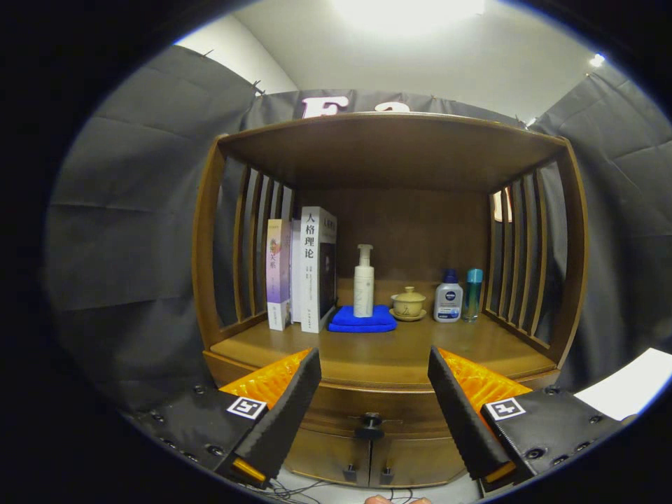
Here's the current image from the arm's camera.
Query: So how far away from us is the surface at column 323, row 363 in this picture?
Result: Approximately 28.7 centimeters.
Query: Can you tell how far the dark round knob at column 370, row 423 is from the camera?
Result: Approximately 21.3 centimeters.
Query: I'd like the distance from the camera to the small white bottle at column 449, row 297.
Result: Approximately 44.0 centimeters.
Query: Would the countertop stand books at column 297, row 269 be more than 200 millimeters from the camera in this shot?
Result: Yes.
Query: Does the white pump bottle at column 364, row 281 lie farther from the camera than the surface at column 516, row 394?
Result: Yes.
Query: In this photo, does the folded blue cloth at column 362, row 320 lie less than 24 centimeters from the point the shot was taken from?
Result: No.
